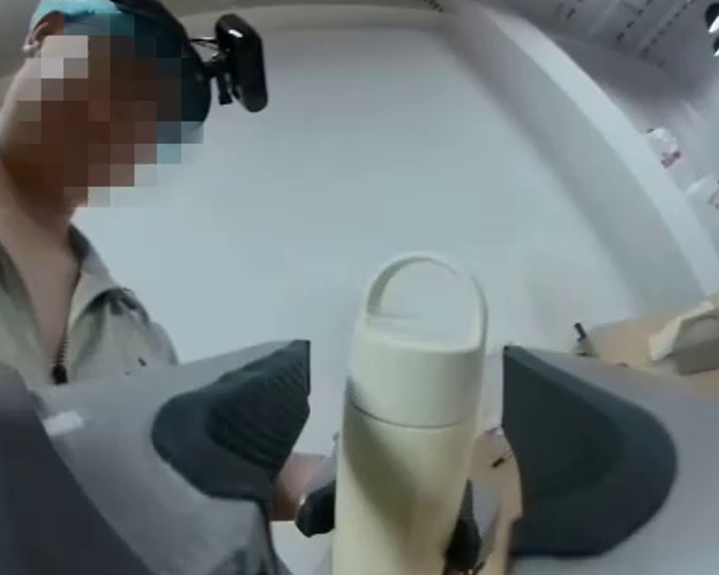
[request] Estimate the camera's range to the surface at (350, 232).
A. 163.2 inches B. 55.4 inches C. 95.1 inches D. 32.3 inches
[reply] D
[request] Hey, which is nearer the camera, the surface at (499, 275) or the surface at (335, 370)?
A. the surface at (499, 275) B. the surface at (335, 370)
[reply] B
[request] Looking at this photo, what's the depth of the surface at (454, 163)?
A. 37.4 inches B. 10.7 inches C. 5.7 inches D. 20.0 inches
[reply] A
[request] For the surface at (180, 288) and the surface at (380, 148), whose distance to the camera is larger?
A. the surface at (180, 288) B. the surface at (380, 148)
[reply] B
